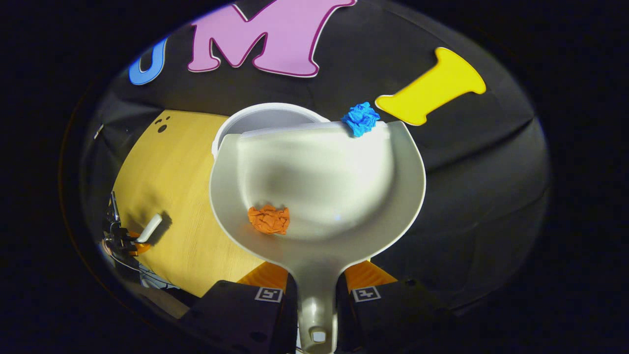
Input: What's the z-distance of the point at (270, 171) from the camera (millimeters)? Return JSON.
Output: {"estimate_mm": 175}
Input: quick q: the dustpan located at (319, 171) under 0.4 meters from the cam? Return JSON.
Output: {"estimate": true}
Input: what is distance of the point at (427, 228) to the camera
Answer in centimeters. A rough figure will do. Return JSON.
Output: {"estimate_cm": 53}
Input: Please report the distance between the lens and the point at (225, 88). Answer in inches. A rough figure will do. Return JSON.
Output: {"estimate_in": 13}
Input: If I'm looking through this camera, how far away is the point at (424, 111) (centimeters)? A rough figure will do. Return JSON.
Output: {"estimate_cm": 25}
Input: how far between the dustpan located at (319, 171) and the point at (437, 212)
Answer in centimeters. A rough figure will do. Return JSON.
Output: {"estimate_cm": 62}
